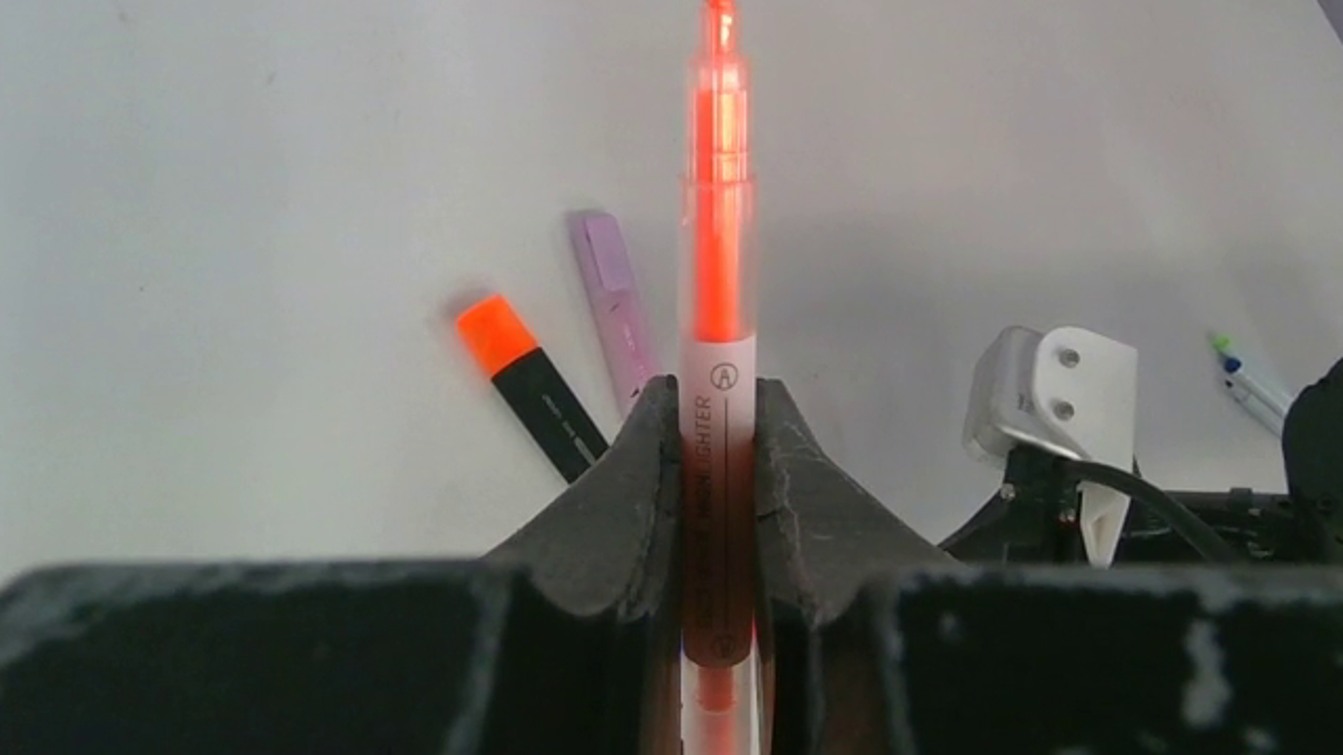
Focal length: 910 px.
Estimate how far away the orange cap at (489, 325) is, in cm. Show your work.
Physical span ≈ 3.1 cm
Opposite edges: (475, 304), (512, 360)
Span in the image = √((512 − 475)² + (360 − 304)²) = 67 px
Distance = focal length × physical span ÷ span in the image = 910 × 3.1 ÷ 67 = 42.1 cm
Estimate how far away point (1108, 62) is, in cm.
68.2
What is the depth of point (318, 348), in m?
0.40
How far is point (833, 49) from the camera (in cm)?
58.9
